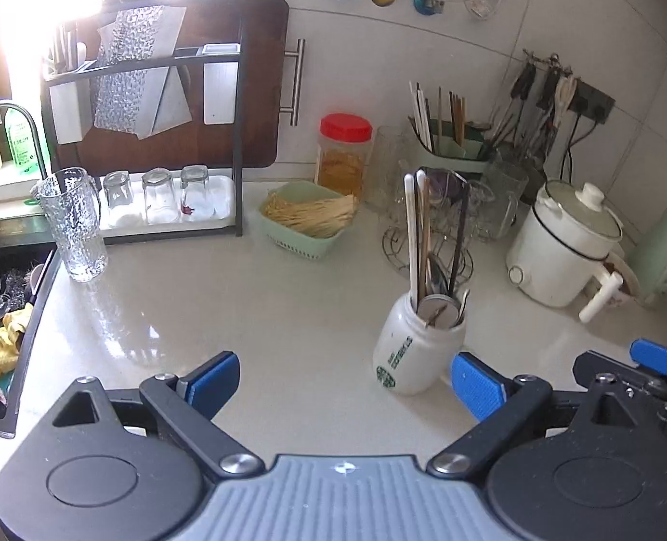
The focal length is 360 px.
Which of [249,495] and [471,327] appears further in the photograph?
[471,327]

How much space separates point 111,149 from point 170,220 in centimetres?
16.5

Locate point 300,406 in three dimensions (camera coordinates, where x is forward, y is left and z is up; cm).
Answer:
(39.6, 3.9, -15.6)

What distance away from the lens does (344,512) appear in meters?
0.05

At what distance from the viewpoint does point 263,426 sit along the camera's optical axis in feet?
1.21

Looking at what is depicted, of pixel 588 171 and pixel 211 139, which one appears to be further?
pixel 588 171

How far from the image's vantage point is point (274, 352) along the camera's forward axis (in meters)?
0.44

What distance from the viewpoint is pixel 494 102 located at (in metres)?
0.68

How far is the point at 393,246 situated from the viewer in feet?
2.06

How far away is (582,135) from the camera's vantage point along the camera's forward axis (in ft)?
2.54

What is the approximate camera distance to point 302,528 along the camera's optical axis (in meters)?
0.04

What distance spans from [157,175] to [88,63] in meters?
0.23

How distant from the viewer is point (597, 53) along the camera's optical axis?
595mm

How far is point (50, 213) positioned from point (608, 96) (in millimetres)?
1240

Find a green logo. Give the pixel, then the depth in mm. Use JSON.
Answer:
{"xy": [385, 378], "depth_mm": 420}

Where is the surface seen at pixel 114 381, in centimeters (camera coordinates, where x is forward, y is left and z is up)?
(36.7, 26.8, -13.4)

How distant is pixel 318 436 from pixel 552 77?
73.6 cm

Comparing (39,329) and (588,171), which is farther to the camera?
(588,171)
